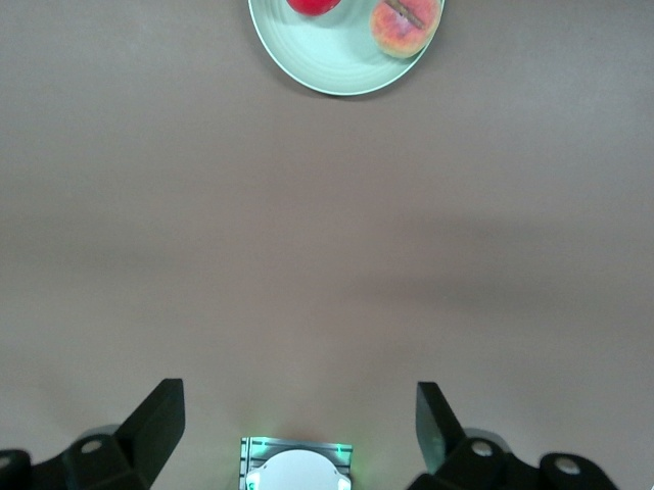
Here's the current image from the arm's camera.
[request] Sideways, where's the mint plate seen at x=327, y=56 compared to the fingertips (centimeters)? A rough figure will do.
[reply] Taken left-right from the claw, the mint plate seen at x=327, y=56 is located 1 cm right.
[request] If the gripper moves 80 cm in the direction it points, is it still short of the mint plate seen at x=327, y=56, or not? Yes or no?
[reply] no
